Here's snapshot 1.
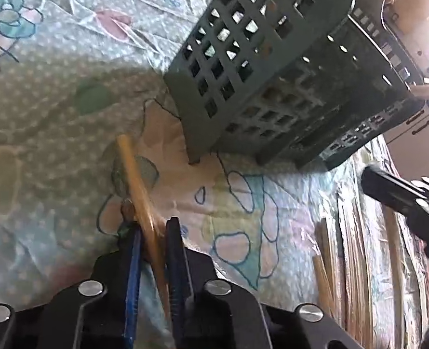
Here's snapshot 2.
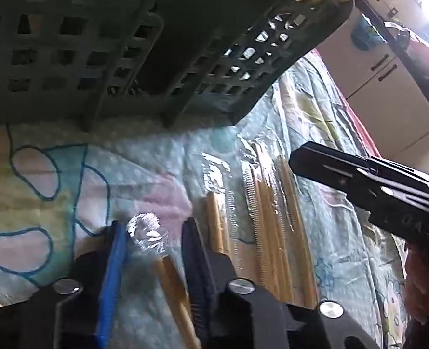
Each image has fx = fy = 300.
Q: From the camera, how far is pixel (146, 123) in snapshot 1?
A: 15.1 centimeters from the camera.
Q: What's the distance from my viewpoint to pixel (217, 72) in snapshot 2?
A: Roughly 14.6 centimeters from the viewpoint.
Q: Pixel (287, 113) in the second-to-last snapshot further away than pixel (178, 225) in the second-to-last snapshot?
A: yes
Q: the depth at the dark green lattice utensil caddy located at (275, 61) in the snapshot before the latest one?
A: Approximately 11.6 centimeters.
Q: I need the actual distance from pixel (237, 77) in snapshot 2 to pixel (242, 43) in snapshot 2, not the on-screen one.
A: ~2.9 centimeters
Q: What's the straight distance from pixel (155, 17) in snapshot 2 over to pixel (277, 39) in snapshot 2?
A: Best guess: 7.7 centimeters.
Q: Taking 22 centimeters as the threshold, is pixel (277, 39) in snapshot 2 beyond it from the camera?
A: no
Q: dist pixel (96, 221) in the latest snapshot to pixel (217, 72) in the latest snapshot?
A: My estimate is 9.3 centimeters.
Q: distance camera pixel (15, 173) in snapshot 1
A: Maybe 9.7 centimeters.
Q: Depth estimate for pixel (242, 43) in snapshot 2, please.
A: Somewhere near 13.1 centimeters.
